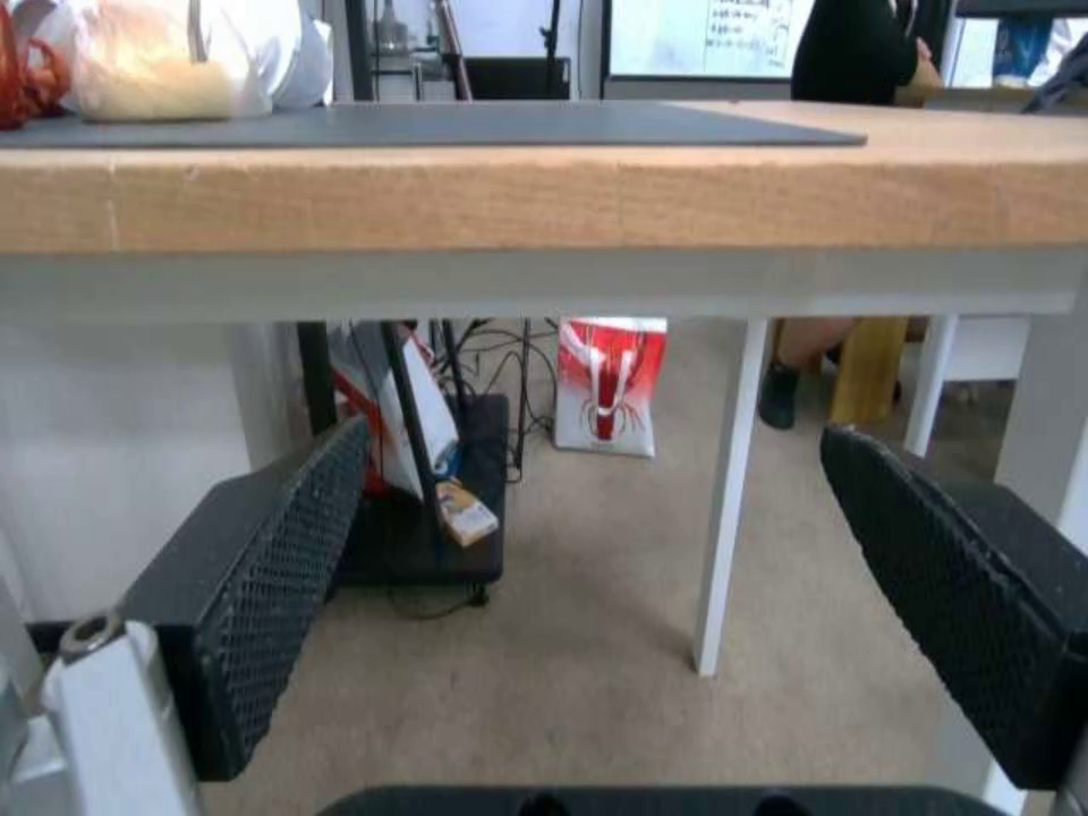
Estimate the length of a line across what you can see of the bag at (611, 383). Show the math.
Physical size ≈ 26.2 cm
Endpoints: (558, 378), (653, 387)
Apparent size = √((653 − 558)² + (387 − 378)²) = 95 px
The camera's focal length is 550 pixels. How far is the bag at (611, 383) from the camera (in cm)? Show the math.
Depth = focal length × physical size ÷ apparent size = 550 × 26.2 ÷ 95 = 151.7 cm
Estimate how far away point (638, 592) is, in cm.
116.2
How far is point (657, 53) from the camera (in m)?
2.410
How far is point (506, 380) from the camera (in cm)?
194.2
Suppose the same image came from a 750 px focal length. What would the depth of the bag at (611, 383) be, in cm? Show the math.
Depth = focal length × physical size ÷ apparent size = 750 × 26.2 ÷ 95 = 206.8 cm
